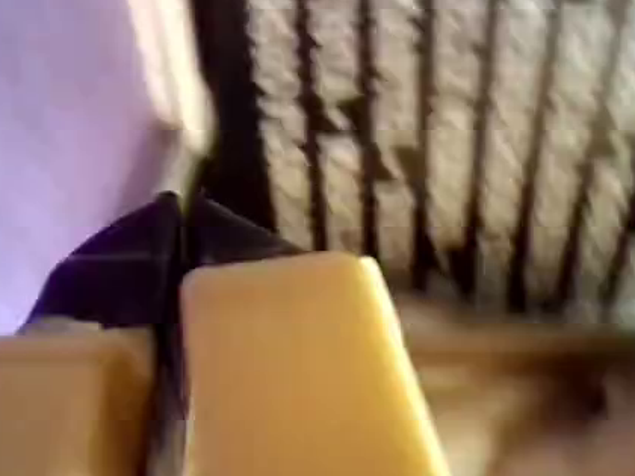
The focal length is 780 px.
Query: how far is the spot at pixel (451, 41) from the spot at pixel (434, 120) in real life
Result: Roughly 6.4 centimetres in a straight line.
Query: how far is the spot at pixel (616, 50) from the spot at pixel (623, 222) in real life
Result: Roughly 15.9 centimetres in a straight line.
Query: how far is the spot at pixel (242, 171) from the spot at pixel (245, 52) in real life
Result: Roughly 10.7 centimetres in a straight line.
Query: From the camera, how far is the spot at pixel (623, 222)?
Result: It's 65.1 centimetres away.
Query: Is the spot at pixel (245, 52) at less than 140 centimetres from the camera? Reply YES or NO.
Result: YES
